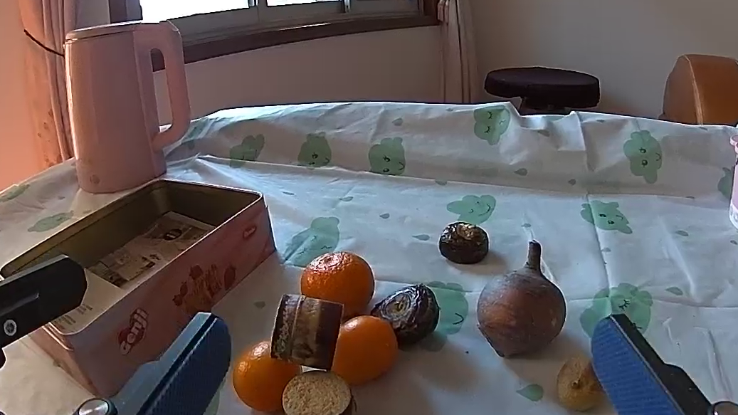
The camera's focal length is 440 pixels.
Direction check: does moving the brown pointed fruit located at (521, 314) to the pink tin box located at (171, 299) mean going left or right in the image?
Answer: left
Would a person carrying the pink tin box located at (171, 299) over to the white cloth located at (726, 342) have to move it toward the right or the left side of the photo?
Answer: right
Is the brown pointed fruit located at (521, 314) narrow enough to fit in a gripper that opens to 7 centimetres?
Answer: yes
